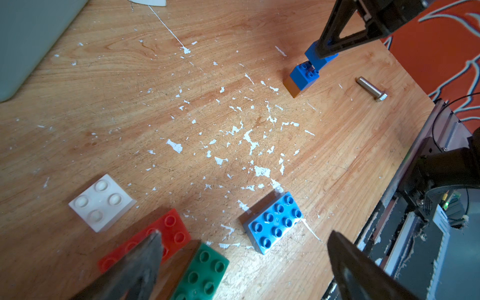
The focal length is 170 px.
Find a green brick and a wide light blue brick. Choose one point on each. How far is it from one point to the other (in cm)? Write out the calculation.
Green brick: at (200, 280), depth: about 14.6 cm
Wide light blue brick: at (269, 225), depth: about 18.1 cm
Offset in the image plane: about 7.1 cm
Depth offset = 18.1 - 14.6 = 3.5 cm
Total distance = sqrt(offset in the image plane^2 + depth offset^2) = sqrt(7.1^2 + 3.5^2) = 7.9 cm
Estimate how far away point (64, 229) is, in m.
0.14
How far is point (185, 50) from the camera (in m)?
0.25
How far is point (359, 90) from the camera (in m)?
0.36
